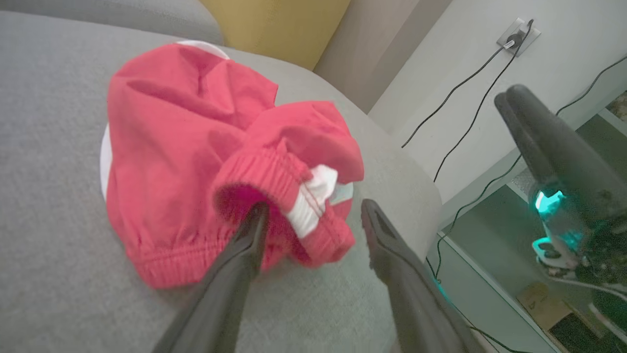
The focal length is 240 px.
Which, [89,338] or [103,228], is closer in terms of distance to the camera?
[89,338]

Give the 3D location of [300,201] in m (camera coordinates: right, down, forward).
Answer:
(-0.006, 0.006, 0.100)

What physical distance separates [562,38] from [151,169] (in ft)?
3.58

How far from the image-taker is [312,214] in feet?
0.35

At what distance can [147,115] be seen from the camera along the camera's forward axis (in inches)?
4.91

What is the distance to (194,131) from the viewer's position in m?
0.13

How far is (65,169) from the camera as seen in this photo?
0.14 metres

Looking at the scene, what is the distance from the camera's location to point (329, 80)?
0.86 metres

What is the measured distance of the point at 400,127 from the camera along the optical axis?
1008mm

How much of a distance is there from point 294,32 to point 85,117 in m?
0.65

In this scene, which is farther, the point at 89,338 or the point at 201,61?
the point at 201,61

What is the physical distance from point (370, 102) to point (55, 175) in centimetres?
98.8

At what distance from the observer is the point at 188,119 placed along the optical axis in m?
0.13

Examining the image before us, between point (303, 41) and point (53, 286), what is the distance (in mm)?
800

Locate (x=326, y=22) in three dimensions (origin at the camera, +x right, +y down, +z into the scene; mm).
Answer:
(41, -514, 738)

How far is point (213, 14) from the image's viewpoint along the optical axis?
0.66 meters

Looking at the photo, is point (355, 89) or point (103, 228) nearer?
point (103, 228)
